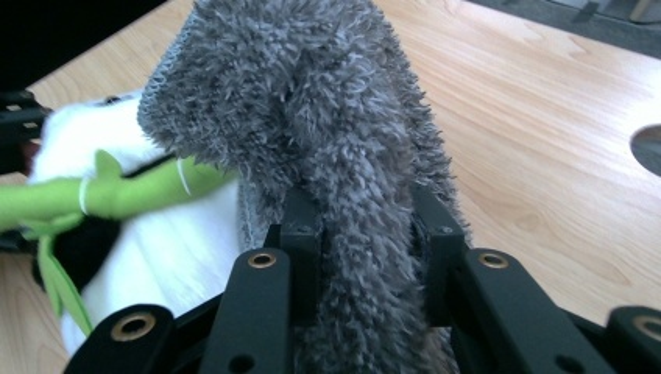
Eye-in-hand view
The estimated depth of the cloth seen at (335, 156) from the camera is 8.1 cm.
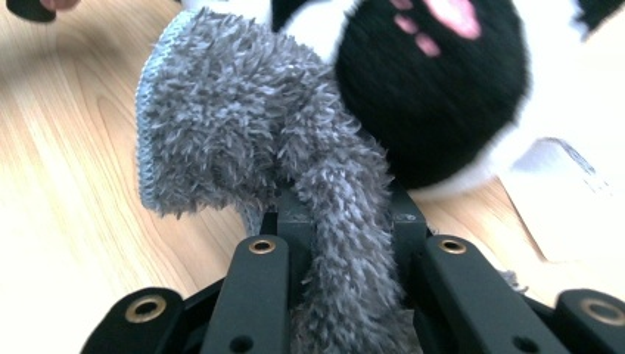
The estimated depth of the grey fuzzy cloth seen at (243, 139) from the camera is 8.9 cm.
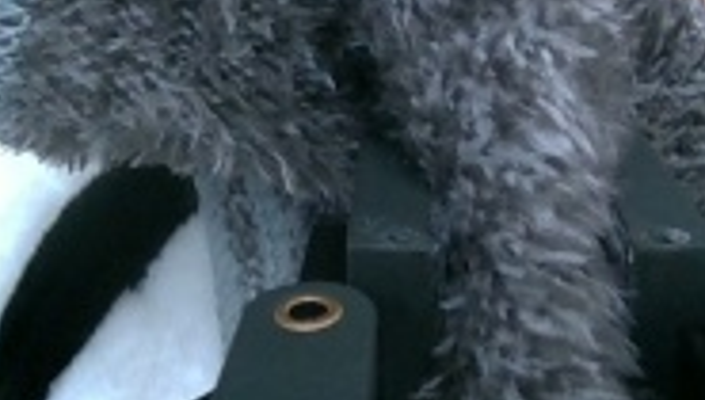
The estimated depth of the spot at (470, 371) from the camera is 7.5 cm.
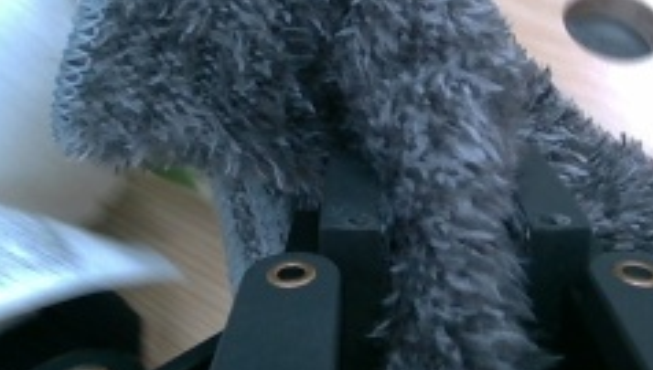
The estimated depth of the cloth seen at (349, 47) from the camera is 9.0 cm.
